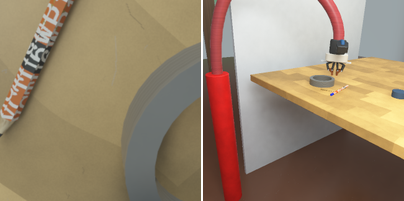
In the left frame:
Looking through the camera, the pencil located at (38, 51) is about 5 inches away.
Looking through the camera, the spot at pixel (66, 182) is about 6 inches away.
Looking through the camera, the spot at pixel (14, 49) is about 6 inches away.
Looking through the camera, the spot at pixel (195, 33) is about 6 inches away.
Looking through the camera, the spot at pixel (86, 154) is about 6 inches away.
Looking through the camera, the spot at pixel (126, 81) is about 6 inches away.
